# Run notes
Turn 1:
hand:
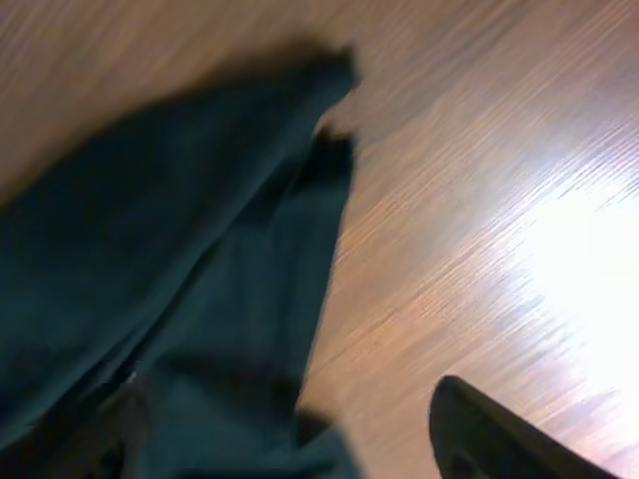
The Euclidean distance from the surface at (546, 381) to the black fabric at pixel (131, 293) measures 0.255 meters.
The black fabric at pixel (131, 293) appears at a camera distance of 0.257 meters.
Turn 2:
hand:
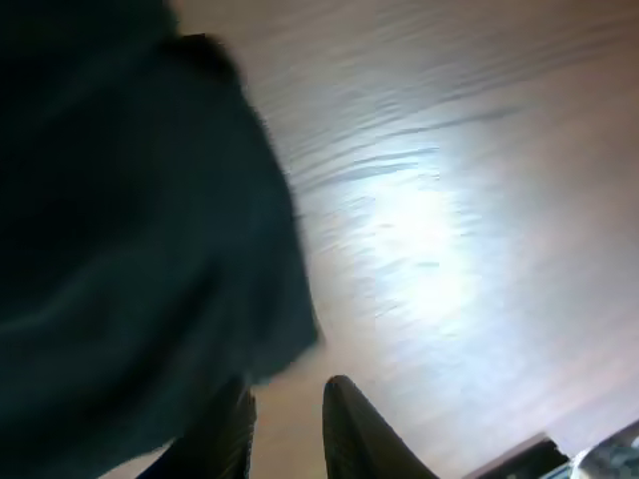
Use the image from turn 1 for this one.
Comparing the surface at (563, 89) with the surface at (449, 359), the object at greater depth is the surface at (449, 359).
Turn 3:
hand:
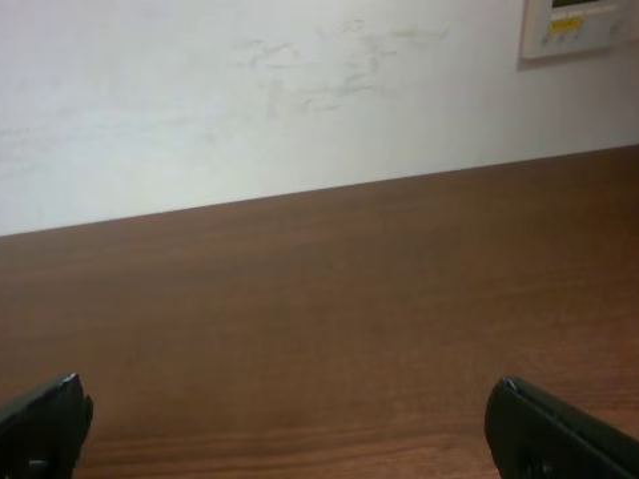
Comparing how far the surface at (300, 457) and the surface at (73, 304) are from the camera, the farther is the surface at (73, 304).
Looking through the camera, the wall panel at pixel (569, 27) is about 0.558 meters away.
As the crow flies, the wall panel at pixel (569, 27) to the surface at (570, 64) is 0.050 meters.
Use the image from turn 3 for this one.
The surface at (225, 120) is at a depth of 0.569 meters.
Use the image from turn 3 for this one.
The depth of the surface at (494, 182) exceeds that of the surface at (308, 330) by 0.217 meters.
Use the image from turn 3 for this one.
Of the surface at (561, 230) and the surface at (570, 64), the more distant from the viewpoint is the surface at (570, 64).
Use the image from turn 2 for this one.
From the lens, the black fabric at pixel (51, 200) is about 0.136 meters away.
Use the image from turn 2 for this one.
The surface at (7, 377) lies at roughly 0.158 meters from the camera.
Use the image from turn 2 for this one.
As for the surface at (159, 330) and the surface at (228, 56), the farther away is the surface at (159, 330).
